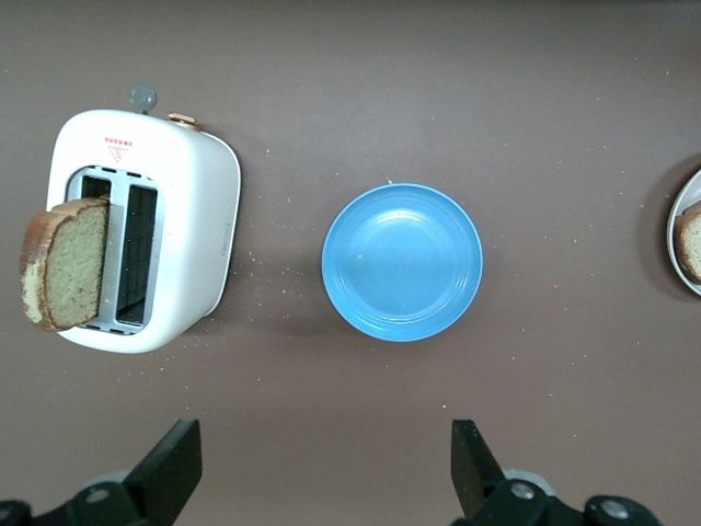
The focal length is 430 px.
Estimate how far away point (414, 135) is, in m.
0.520
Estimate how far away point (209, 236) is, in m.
0.436
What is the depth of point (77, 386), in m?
0.571
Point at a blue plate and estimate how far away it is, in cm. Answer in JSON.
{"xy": [402, 261], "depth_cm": 54.0}
